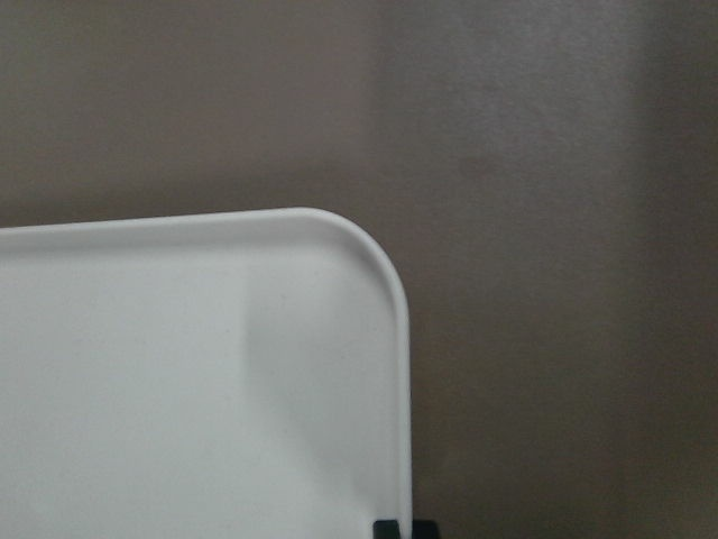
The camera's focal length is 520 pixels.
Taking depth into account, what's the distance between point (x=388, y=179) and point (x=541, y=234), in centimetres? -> Approximately 5.9 centimetres.
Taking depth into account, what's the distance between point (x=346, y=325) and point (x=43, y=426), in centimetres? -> Approximately 12.8 centimetres.
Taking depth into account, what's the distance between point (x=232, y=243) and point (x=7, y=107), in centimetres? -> Approximately 15.2 centimetres.
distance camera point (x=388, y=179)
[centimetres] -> Approximately 19.8 centimetres.
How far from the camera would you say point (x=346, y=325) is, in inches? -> Approximately 7.1 inches.
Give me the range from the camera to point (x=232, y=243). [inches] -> Approximately 7.6 inches.
